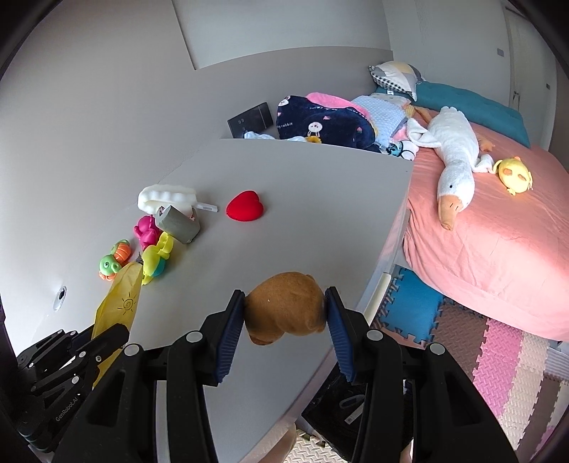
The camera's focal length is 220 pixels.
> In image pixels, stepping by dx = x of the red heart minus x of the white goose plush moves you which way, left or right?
Left
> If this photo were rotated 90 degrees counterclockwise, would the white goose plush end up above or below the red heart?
Above
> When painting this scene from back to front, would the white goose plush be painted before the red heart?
Yes
